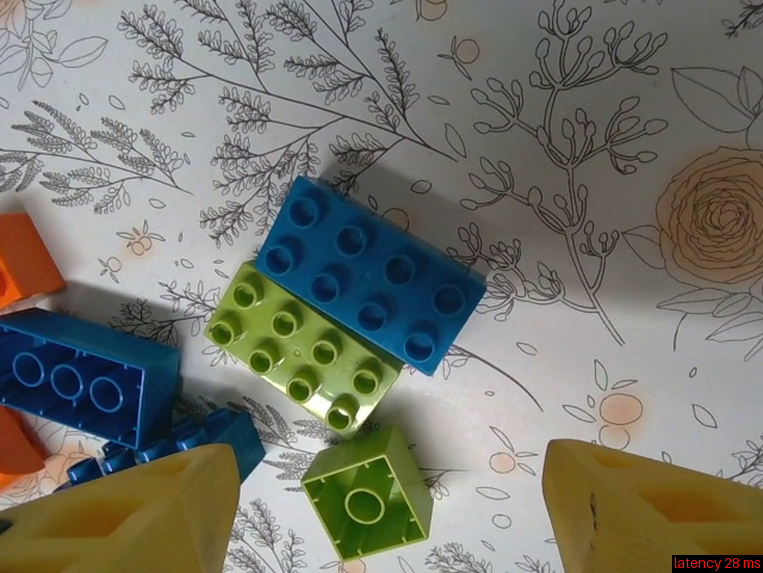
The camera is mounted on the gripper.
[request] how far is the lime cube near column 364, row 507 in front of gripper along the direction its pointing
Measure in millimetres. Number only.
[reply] 36
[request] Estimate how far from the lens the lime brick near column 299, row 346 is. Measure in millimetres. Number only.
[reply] 155
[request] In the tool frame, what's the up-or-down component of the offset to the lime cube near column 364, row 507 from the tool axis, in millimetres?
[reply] down 56
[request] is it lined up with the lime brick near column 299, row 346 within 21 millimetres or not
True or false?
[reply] False
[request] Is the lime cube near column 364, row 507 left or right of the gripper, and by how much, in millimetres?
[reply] left 8
